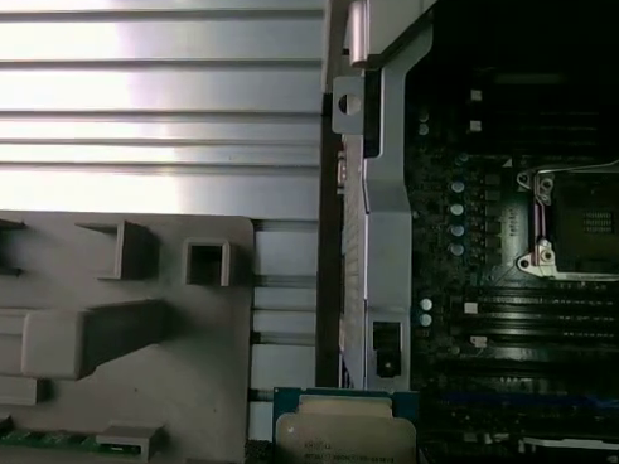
(1) depth of the point at 391,179
Answer in cm. Round it.
Solution: 20 centimetres
(2) Is the point at 482,0 set back farther from the camera than the point at 275,46?
Solution: No
(3) I need to know which of the point at 543,240 and the point at 380,42 is farther from the camera.
Solution: The point at 543,240
(4) What is the depth value of the point at 589,405 (cm)? Round it.
Solution: 32 centimetres
(5) How much distance separates the camera from the point at 247,151 (cm)? Round it.
Solution: 36 centimetres
